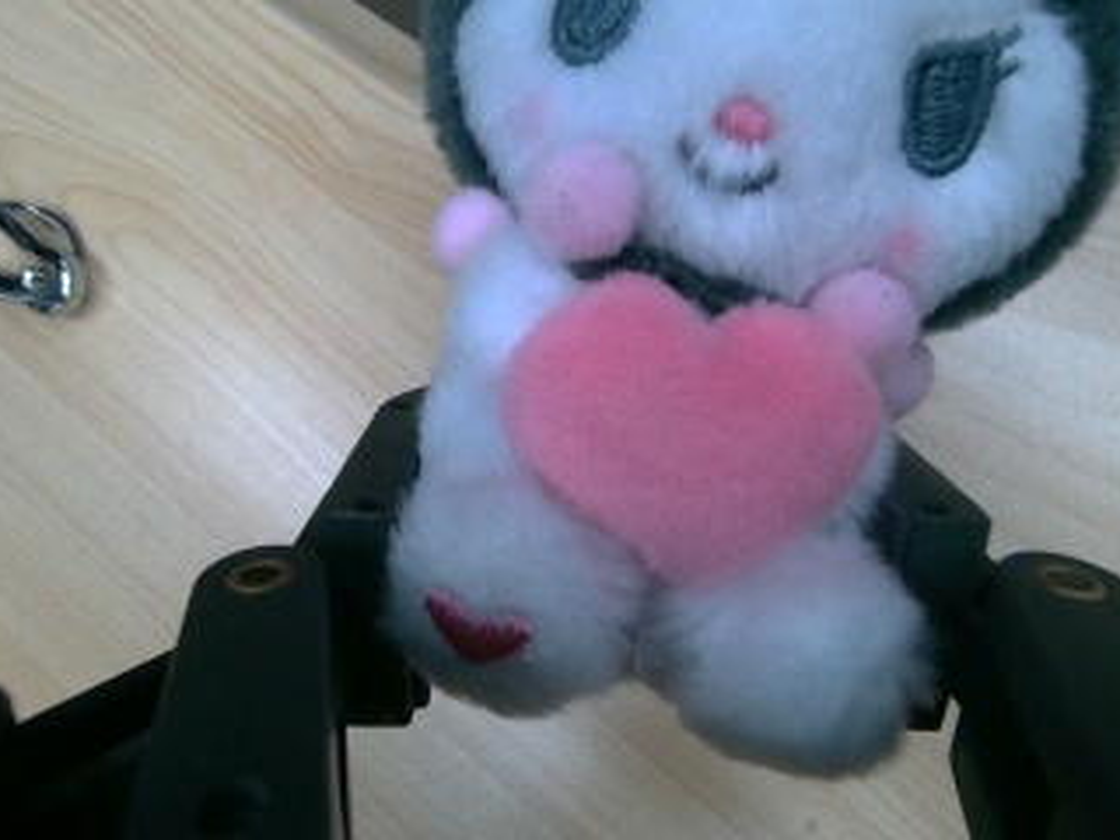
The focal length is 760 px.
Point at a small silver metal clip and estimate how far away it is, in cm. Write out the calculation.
Pixel: (43, 285)
Edge pixels: (6, 297), (33, 207)
Apparent size = sqrt((33 - 6)**2 + (297 - 207)**2) = 94 px
Physical size ~ 2.6 cm
Distance from the camera = focal length * physical size / apparent size = 760 * 2.6 / 94 = 21.0 cm
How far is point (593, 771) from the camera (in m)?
0.180
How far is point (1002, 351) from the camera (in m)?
0.172
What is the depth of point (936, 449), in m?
0.173
